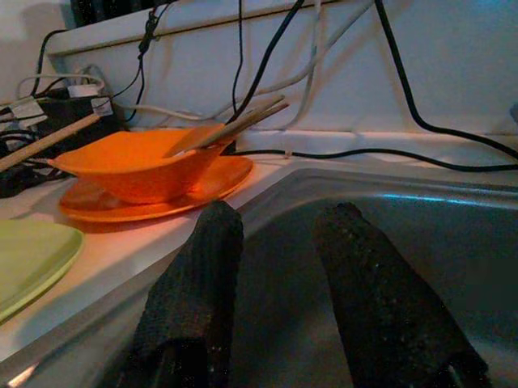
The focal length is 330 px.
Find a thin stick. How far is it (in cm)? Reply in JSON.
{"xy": [14, 158], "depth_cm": 24.1}
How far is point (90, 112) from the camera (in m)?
0.58
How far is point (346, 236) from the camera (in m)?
0.08
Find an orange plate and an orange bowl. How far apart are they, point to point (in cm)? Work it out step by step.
Orange plate: pixel (85, 202), depth ≈ 34.3 cm
Orange bowl: pixel (123, 171), depth ≈ 27.8 cm
Gap across the image ≈ 7.4 cm
Depth gap = 34.3 - 27.8 = 6.5 cm
Straight-line distance = √(gap across the image² + depth gap²) = √(7.4² + 6.5²) = 9.8 cm
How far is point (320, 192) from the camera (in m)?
0.34
